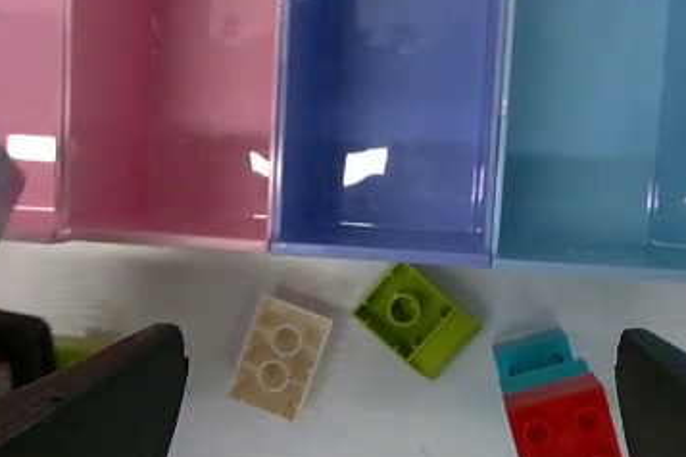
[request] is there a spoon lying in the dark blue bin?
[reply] no, no spoon there
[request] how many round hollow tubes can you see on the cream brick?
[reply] there are two round tubes on it.
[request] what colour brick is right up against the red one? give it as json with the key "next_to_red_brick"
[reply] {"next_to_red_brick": "teal"}
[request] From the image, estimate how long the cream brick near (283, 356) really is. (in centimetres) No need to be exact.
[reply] It comes to about 5 cm.
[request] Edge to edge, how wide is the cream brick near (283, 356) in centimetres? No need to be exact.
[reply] 3 cm or so.
